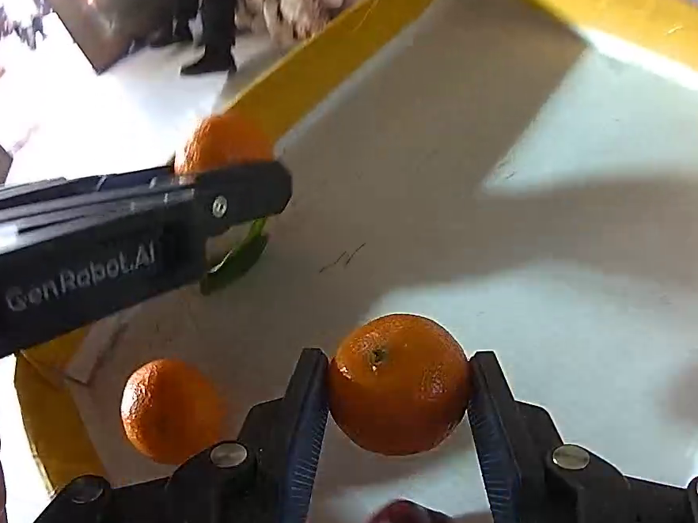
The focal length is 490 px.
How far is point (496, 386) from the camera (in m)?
0.100
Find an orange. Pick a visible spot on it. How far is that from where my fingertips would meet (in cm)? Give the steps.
Where the fingertips would meet: at (397, 371), depth ≈ 12.9 cm
Orange: at (398, 375), depth ≈ 10.4 cm
Ahead = object depth - fingertip depth = 10.4 - 12.9 = -2.5 cm
Right of the fingertips ≈ 0.0 cm
Down from the fingertips ≈ -0.6 cm
Distance = sqrt(ahead^2 + right^2 + down^2) = sqrt((-2.5)^2 + 0.0^2 + (-0.6)^2) = 2.6 cm
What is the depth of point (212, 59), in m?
1.806
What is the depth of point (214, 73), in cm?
186.7
